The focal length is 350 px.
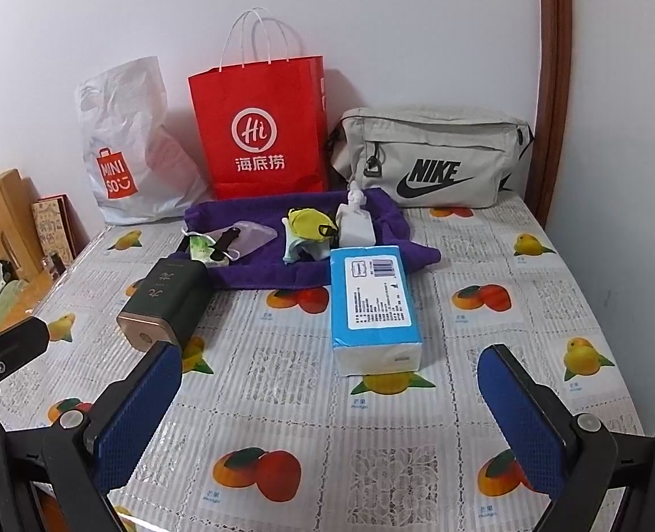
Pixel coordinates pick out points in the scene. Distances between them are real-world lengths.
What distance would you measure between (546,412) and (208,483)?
1.024 ft

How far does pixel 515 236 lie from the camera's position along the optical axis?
54.9 cm

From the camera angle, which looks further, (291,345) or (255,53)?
(255,53)

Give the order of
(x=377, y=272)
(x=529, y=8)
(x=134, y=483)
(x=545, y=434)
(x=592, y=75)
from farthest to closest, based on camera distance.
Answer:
(x=529, y=8)
(x=592, y=75)
(x=377, y=272)
(x=134, y=483)
(x=545, y=434)

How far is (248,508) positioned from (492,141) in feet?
2.18

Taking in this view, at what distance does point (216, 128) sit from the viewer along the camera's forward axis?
0.59 metres

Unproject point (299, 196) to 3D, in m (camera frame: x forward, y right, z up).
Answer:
(0.631, -0.051, 0.126)

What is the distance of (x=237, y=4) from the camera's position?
1.788ft

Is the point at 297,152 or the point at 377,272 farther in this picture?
the point at 297,152

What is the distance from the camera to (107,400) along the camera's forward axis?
7.6 cm

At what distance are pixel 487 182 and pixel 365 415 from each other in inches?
18.86

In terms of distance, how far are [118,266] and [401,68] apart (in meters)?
0.67

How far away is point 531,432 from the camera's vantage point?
7.5 centimetres

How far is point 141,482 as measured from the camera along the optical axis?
0.27 meters

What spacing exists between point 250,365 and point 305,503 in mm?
174

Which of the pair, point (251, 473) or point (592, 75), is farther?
point (592, 75)

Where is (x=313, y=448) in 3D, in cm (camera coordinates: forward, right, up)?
(30.4, -1.3, -17.5)

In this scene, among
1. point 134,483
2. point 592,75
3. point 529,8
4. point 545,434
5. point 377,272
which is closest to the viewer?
point 545,434

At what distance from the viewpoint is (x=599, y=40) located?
39.6 cm

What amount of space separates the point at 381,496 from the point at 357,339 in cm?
15.5

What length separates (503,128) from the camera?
0.56 metres

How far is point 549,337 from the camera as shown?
1.228ft

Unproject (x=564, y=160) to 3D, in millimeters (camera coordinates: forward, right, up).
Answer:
(621, 522, 224)
